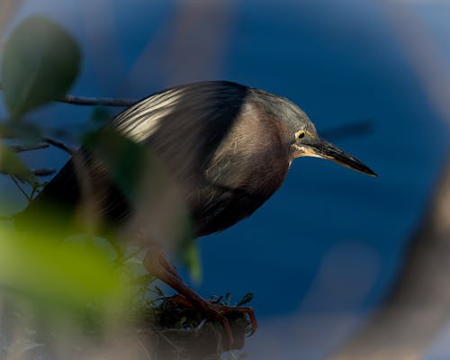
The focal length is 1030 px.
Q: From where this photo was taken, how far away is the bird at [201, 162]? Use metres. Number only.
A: 0.801
